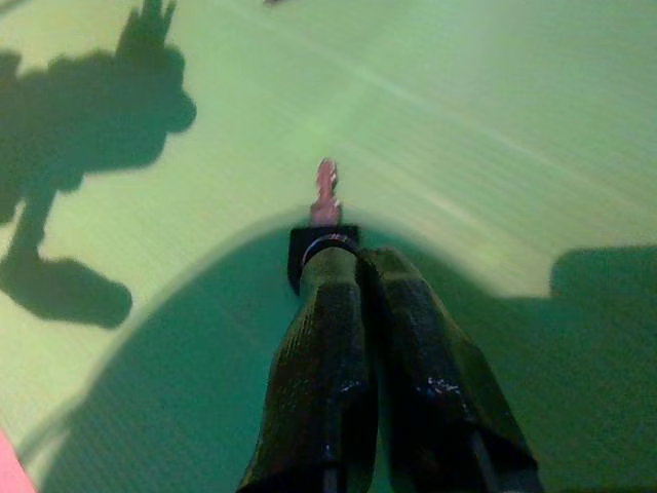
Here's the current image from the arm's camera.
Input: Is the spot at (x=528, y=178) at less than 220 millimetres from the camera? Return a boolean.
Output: true
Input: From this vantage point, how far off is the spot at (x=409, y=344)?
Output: 64 millimetres
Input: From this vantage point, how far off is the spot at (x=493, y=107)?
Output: 116 millimetres
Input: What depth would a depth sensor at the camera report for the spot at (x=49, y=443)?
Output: 124 millimetres
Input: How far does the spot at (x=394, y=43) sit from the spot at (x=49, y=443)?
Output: 164 millimetres
